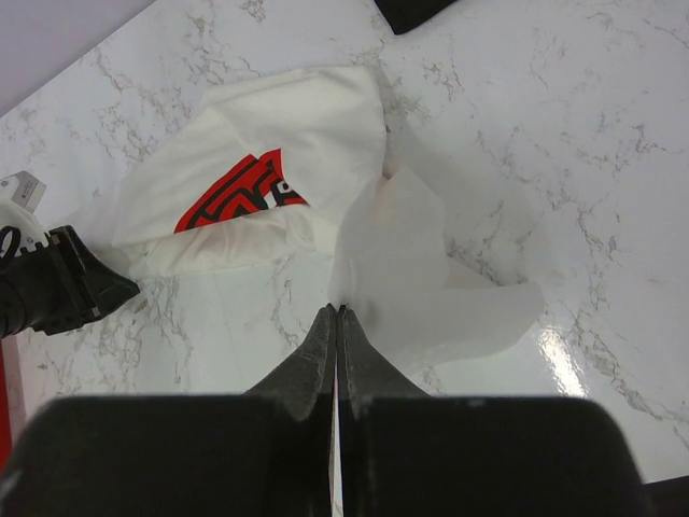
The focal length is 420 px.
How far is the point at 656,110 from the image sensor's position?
13.29 inches

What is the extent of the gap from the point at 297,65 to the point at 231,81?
8.9 centimetres

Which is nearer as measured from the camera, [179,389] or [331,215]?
[331,215]

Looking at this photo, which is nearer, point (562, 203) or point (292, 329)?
point (562, 203)

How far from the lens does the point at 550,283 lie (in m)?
0.35

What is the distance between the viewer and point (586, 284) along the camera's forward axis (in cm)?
33.9

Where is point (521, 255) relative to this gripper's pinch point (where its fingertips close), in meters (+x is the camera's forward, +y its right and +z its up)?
(0.211, 0.155, 0.024)

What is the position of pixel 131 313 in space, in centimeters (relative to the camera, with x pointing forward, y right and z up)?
(51.3, -25.8, -6.7)

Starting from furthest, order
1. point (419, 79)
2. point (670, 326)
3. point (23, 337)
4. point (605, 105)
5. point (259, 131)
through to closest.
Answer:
point (23, 337)
point (259, 131)
point (419, 79)
point (605, 105)
point (670, 326)

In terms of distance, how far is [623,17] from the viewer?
35.6cm

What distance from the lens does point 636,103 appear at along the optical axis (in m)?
0.34

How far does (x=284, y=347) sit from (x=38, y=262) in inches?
9.59

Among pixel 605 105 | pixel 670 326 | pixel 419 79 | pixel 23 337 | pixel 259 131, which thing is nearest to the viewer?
pixel 670 326

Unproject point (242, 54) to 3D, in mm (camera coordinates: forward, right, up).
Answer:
(506, -121, 248)

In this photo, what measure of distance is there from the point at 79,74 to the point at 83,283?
0.38 m

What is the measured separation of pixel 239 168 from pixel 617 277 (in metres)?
0.36

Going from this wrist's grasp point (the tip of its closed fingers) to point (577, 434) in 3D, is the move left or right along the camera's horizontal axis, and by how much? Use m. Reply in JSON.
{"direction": "right", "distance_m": 0.020}

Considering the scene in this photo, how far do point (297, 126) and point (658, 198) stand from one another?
12.88 inches

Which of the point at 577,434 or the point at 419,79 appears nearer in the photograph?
the point at 577,434

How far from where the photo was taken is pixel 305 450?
48 millimetres

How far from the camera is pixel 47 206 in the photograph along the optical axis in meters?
0.60

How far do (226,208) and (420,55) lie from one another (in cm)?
24.8

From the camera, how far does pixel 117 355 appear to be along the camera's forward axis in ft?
1.68

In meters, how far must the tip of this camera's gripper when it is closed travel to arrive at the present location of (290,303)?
0.29

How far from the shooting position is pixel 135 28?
585 millimetres

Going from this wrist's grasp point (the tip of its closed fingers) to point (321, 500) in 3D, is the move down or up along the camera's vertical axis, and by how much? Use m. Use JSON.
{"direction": "down", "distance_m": 0.019}

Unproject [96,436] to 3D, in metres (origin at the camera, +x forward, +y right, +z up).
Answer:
(0.032, -0.019, -0.014)
